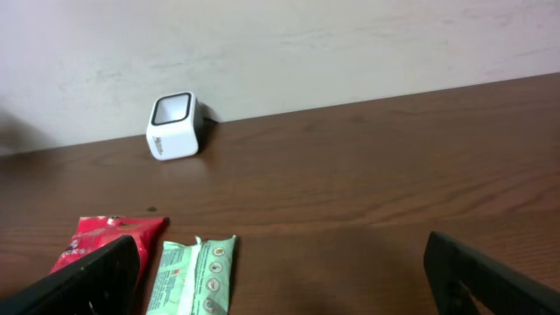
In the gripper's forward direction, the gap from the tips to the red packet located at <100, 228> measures 205 mm.
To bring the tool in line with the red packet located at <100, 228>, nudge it left.
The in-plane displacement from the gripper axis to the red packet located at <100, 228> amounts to 219 mm to the left and 154 mm down.
